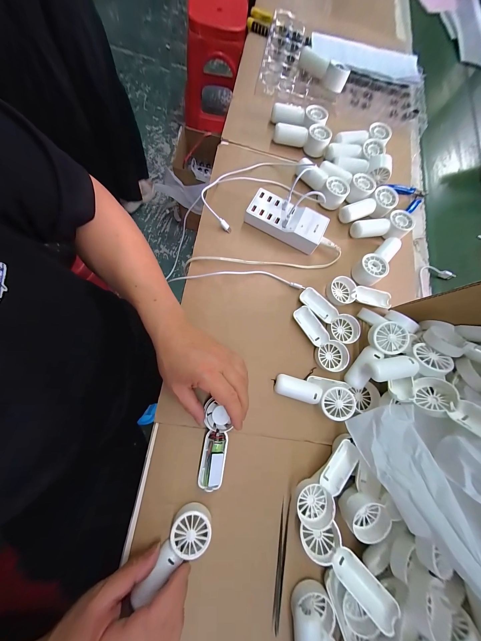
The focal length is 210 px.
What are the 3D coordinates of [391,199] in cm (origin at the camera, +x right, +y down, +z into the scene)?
(28.5, -22.8, 39.0)

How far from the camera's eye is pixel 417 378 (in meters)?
0.283

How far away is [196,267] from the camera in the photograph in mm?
340

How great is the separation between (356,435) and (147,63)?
7.241ft

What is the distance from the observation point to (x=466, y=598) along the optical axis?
9.26 inches

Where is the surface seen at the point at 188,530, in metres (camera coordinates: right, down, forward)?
(-0.061, 0.247, 0.242)

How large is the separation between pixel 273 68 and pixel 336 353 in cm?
63.1

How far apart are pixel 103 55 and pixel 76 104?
16.0cm

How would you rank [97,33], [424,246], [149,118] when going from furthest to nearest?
[149,118]
[97,33]
[424,246]

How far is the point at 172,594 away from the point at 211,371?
226 millimetres

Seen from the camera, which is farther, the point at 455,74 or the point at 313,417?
the point at 455,74

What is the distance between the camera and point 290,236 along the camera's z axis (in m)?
0.354

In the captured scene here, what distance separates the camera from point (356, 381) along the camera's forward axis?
0.307 metres

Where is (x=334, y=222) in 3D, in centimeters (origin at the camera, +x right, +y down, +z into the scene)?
(18.3, -19.1, 40.4)

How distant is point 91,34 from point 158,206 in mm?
625

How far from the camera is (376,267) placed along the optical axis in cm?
35.4

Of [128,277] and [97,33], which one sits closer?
[128,277]

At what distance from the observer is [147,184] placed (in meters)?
1.068

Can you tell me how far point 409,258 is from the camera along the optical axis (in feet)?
1.437

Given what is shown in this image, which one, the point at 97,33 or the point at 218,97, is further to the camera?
the point at 218,97

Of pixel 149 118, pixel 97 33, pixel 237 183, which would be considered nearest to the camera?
pixel 237 183

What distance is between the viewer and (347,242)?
15.50 inches

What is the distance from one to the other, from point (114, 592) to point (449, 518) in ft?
1.116
